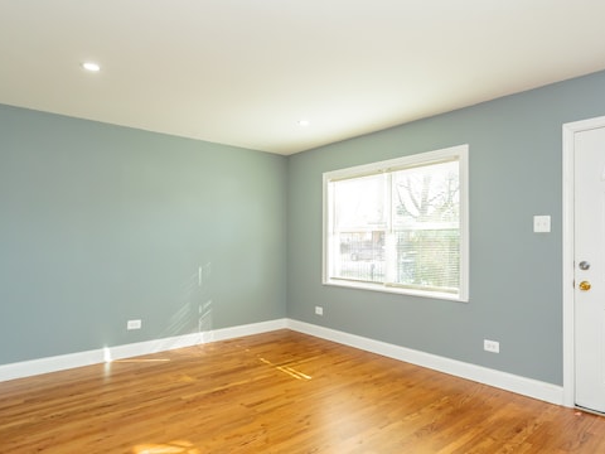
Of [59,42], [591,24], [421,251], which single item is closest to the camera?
[591,24]

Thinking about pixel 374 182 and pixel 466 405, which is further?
pixel 374 182

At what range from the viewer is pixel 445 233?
13.1 ft

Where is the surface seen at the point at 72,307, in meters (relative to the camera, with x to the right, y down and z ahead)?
(-2.38, 0.83, 4.34)

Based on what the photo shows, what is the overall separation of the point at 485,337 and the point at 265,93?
2988 mm

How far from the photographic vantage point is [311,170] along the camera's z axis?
18.6 ft

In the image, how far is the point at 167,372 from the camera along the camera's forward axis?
162 inches

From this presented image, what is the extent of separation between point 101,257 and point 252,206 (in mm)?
2014

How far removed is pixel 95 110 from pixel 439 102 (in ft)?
11.1

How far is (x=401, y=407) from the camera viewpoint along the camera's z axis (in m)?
3.08

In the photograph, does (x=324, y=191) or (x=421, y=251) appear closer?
(x=421, y=251)

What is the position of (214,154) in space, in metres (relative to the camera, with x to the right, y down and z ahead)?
(-1.15, -0.96, 5.37)

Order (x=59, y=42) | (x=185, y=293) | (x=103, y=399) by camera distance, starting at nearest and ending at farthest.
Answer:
(x=59, y=42) → (x=103, y=399) → (x=185, y=293)

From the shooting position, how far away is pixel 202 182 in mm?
5252

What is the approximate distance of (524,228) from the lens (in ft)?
10.9

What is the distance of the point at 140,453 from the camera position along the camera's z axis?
258 centimetres

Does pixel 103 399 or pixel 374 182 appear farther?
pixel 374 182

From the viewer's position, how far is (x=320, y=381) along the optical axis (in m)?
3.73

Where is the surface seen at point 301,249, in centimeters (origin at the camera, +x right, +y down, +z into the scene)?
(1, 32, 582)

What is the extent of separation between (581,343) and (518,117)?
6.35ft

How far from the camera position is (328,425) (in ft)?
9.32

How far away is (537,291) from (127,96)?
3.96 meters

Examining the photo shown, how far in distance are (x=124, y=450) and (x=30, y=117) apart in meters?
3.33
